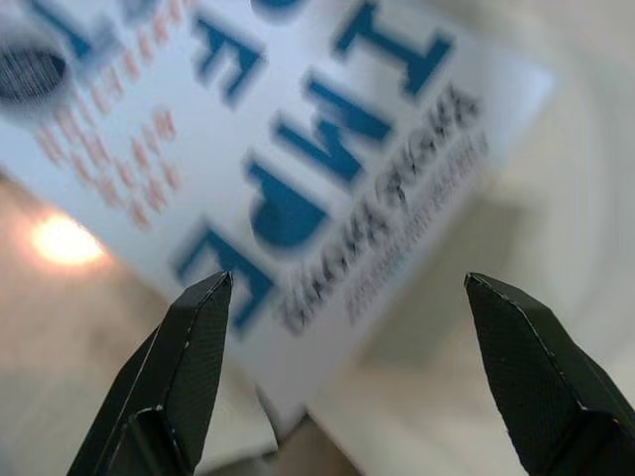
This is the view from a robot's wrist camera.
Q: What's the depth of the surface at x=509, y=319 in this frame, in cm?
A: The camera is 8.6 cm from the surface at x=509, y=319.
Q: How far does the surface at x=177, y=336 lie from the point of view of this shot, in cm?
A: Maybe 7.6 cm.
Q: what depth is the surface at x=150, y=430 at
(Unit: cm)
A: I'd estimate 6.4 cm.
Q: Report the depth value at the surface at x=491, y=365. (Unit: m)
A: Approximately 0.097 m.
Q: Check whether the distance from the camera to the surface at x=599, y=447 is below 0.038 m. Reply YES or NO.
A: NO
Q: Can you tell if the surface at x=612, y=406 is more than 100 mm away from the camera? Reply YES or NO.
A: NO
